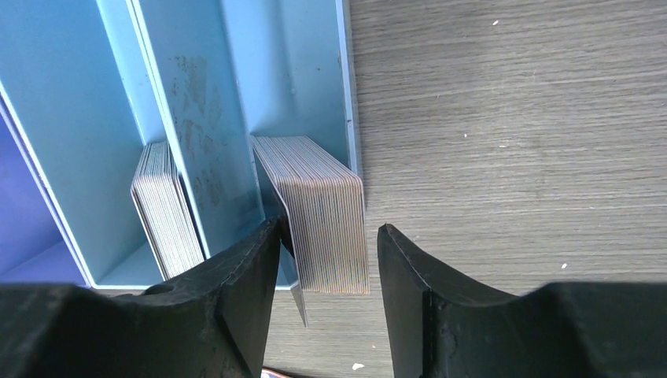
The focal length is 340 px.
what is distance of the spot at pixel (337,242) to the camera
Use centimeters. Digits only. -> 13.8
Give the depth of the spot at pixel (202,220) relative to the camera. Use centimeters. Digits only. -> 15.1
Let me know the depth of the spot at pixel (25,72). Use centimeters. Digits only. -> 15.1
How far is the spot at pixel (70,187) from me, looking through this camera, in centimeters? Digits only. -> 16.8
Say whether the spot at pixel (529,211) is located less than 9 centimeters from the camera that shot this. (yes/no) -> No.
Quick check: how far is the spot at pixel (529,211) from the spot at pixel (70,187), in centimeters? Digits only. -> 25.0
